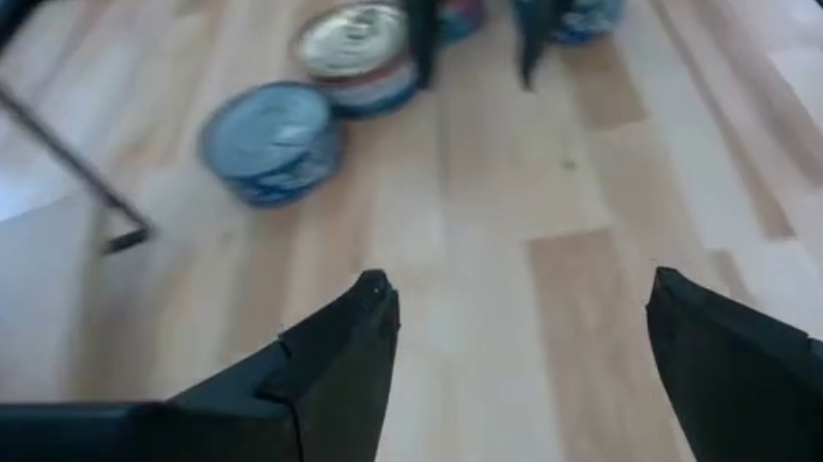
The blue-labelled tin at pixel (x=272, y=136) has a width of 7.7 centimeters.
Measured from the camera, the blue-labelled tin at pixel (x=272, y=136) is 33.2 centimeters away.
